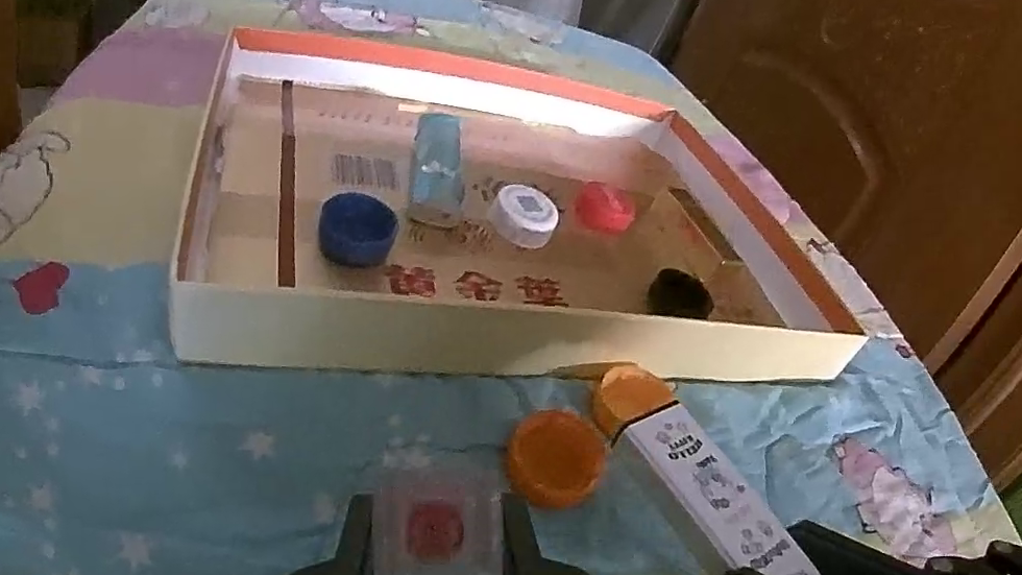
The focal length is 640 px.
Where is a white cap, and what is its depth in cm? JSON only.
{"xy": [525, 216], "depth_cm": 27.2}
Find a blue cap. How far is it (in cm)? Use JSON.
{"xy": [358, 226], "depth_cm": 23.7}
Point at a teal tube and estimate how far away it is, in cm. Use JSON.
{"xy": [436, 153], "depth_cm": 28.6}
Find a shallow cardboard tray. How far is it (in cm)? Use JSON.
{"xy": [449, 339], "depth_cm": 20.3}
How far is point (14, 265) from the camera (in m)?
0.193
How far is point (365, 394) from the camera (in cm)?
20.0
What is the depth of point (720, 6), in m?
1.003
